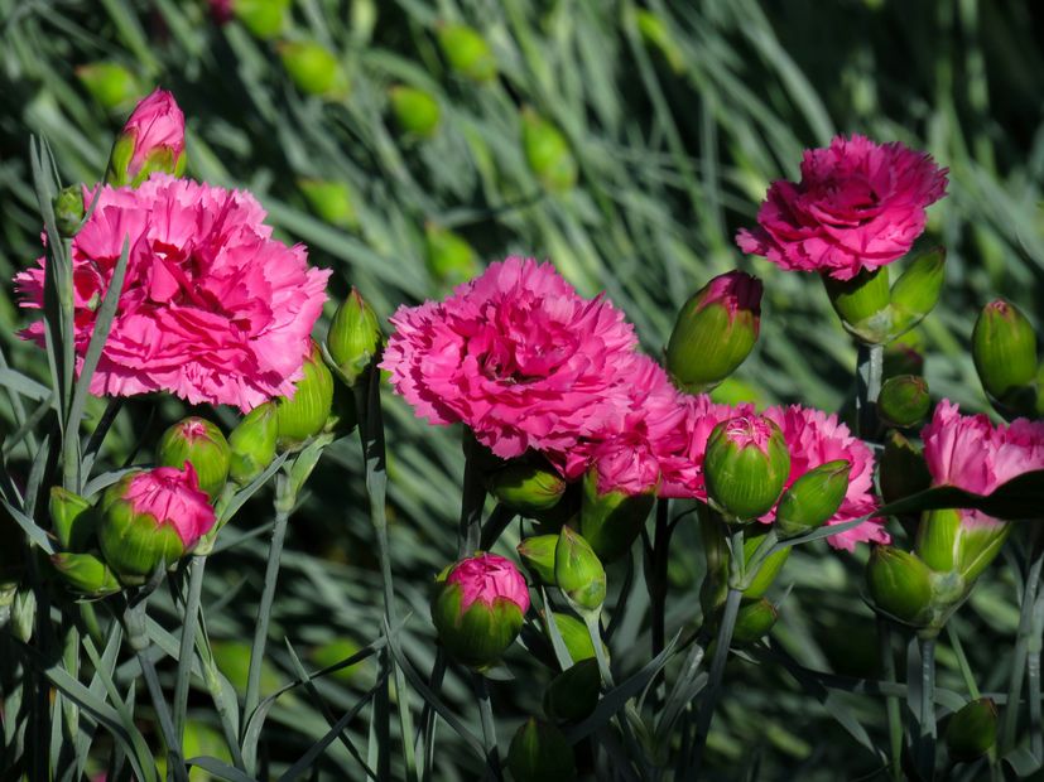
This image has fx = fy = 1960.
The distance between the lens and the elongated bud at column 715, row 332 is 13.2 inches.
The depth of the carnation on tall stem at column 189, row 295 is 12.2 inches.
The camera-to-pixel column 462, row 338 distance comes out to 12.4 inches.
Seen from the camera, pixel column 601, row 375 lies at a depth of 12.0 inches.
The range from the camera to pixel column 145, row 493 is 11.3 inches.
